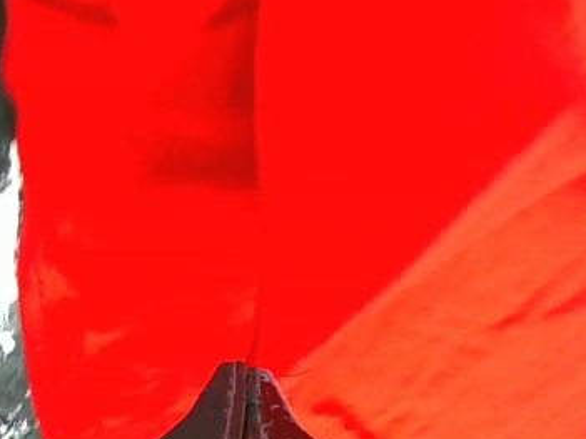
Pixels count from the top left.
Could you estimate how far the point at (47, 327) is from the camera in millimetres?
233mm
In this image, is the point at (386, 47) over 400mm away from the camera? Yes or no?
no
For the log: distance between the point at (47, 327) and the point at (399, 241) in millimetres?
150mm
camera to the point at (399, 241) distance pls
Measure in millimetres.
287mm
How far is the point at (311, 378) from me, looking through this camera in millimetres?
305mm
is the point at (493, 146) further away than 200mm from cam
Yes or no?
yes
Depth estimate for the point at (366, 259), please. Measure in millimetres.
281mm
